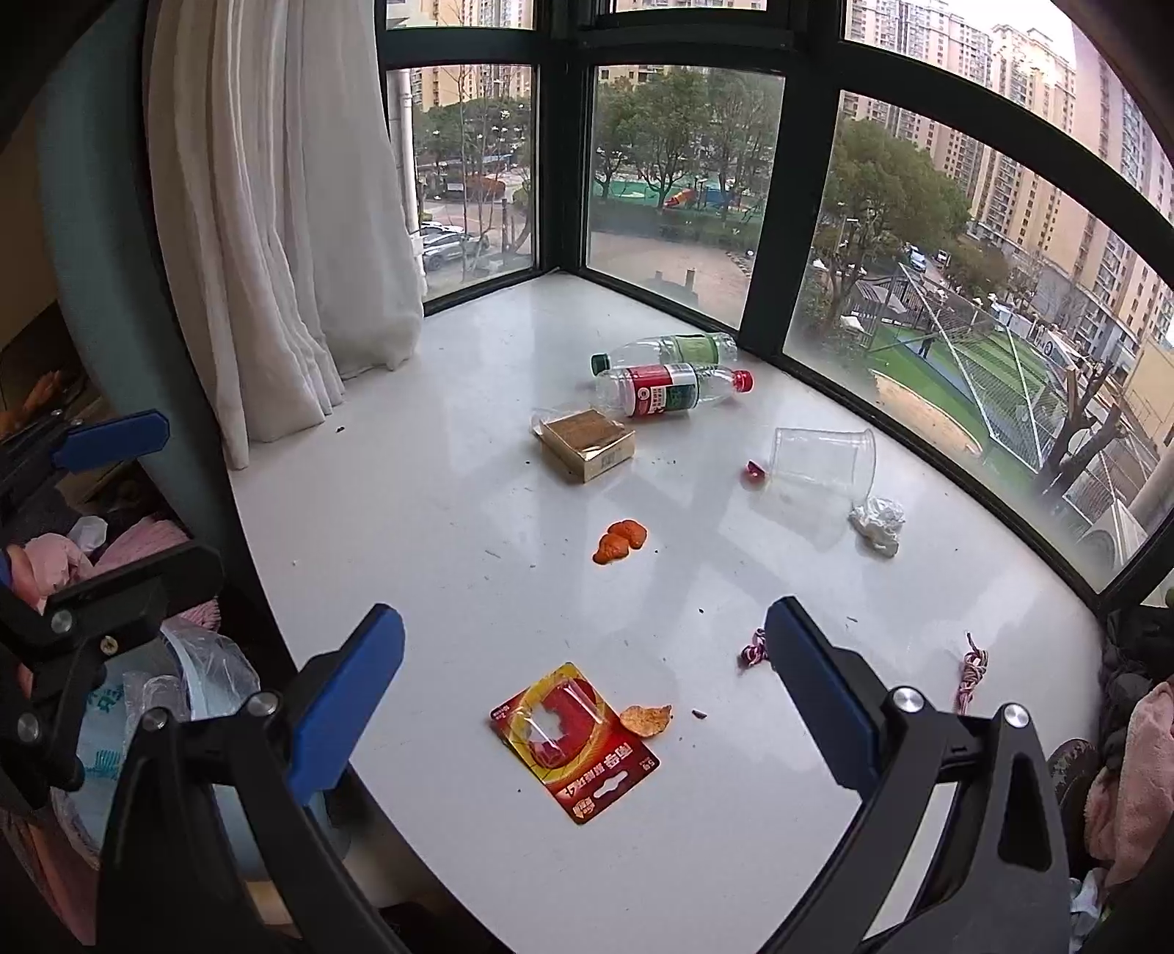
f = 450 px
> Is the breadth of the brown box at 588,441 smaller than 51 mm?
No
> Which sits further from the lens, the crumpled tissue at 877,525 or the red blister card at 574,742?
The crumpled tissue
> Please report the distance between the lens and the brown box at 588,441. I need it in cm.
50.0 cm
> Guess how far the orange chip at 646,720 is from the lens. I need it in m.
0.322 m
